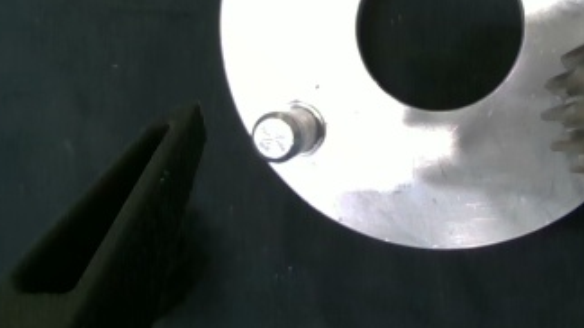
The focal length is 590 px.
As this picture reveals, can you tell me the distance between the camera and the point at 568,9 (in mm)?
161

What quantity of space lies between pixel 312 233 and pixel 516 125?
0.076 meters

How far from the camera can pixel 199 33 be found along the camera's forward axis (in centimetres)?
19.9

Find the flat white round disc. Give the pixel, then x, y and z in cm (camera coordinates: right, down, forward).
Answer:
(339, 128), at (1.6, -1.1, 18.6)

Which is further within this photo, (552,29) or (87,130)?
(87,130)

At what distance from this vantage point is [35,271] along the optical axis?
3.43 inches

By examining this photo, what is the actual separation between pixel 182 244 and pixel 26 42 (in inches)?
3.54

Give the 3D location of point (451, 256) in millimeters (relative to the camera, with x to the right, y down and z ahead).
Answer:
(53, 30, 187)

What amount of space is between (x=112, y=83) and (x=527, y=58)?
0.454 feet

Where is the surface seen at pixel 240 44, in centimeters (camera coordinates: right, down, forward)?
(-1.6, -3.9, 19.0)

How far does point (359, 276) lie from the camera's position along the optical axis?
7.77 inches

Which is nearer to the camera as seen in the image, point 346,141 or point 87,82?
point 346,141

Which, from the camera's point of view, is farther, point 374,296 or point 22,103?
point 22,103

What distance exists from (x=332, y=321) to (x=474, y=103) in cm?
8.9

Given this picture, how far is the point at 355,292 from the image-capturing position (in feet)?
0.652

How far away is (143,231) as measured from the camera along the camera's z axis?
0.097 m

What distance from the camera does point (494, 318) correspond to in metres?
0.187

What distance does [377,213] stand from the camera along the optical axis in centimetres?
18.8
